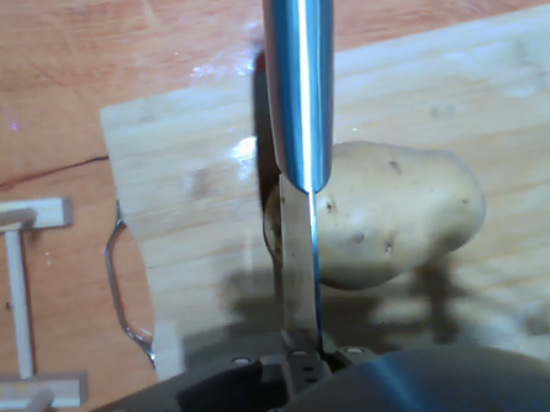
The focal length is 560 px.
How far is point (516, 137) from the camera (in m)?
0.355
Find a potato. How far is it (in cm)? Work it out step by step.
Position in the image: (402, 197)
Opposite edges: (400, 147), (400, 273)
Size in the image = 273 - 147 = 126 px
True size ≈ 7.1 cm
Distance = focal length · true size / size in the image = 560 · 7.1 / 126 = 31.6 cm
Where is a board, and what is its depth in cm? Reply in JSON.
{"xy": [479, 89], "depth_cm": 35.5}
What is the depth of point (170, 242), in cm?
37.2
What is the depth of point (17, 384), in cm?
38.2
